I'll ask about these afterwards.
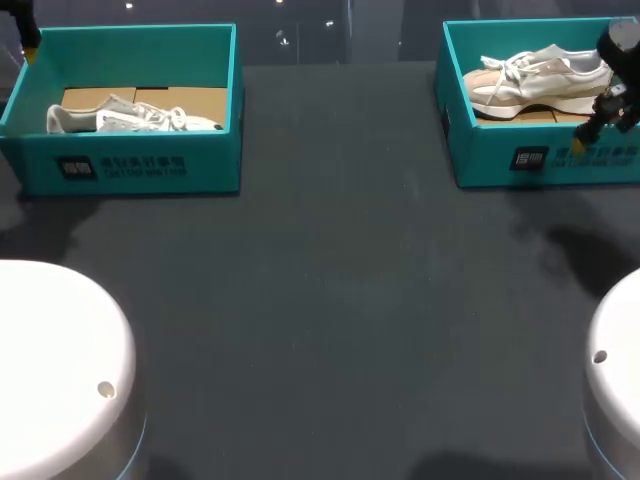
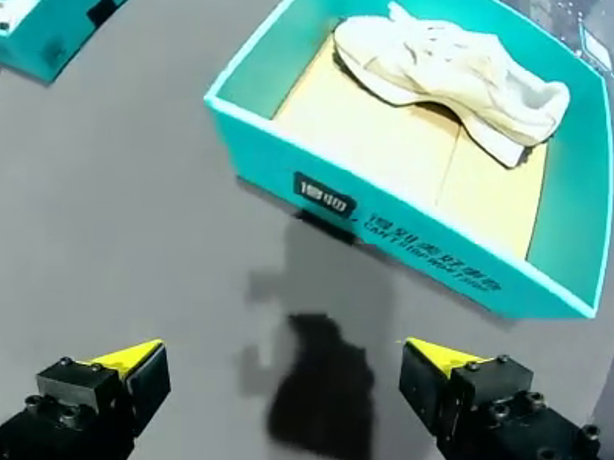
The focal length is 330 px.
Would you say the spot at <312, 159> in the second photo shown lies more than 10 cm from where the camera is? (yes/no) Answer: yes
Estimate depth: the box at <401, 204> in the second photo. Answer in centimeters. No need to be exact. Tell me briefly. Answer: The camera is 21 cm from the box at <401, 204> in the second photo.
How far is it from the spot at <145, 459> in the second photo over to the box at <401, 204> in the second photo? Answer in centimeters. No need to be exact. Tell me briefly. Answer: Best guess: 38 cm.
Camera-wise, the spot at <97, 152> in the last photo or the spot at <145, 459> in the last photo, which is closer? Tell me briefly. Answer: The spot at <145, 459> in the last photo is closest.
